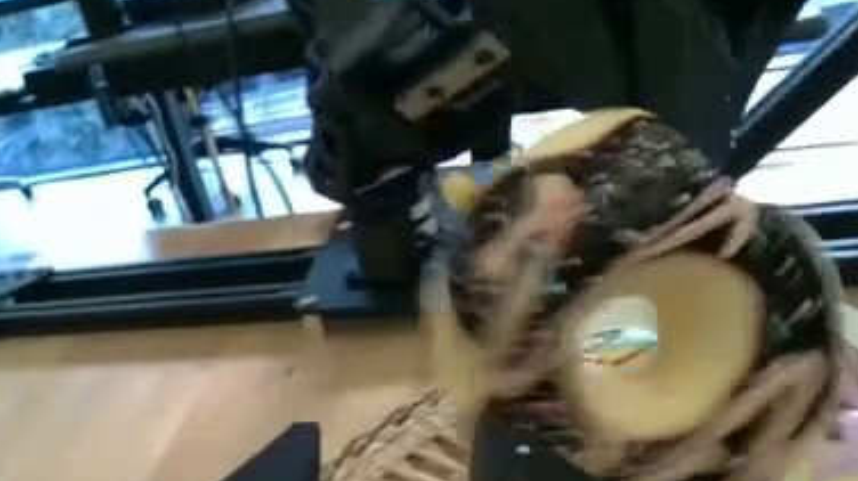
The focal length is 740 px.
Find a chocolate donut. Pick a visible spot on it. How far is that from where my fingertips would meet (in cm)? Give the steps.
Where the fingertips would meet: pixel (403, 458), depth ≈ 11.0 cm
Chocolate donut: pixel (610, 219), depth ≈ 12.9 cm
Ahead = object depth − fingertip depth = 12.9 − 11.0 = 1.9 cm
Right of the fingertips ≈ 3.8 cm
Down from the fingertips ≈ -3.8 cm
Distance = √(ahead² + right² + down²) = √(1.9² + 3.8² + (-3.8)²) = 5.7 cm
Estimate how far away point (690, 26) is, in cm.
15.7
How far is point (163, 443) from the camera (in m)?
0.449
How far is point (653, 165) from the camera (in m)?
0.132
